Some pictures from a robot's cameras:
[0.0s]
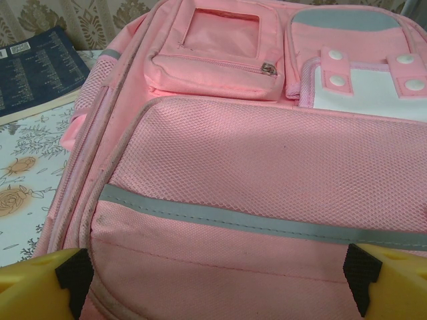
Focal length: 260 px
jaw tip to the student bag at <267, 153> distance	0.080 m
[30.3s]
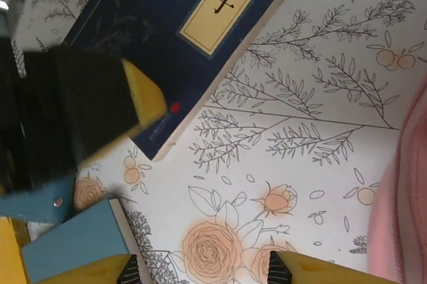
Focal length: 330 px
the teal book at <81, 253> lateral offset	0.083 m to the left
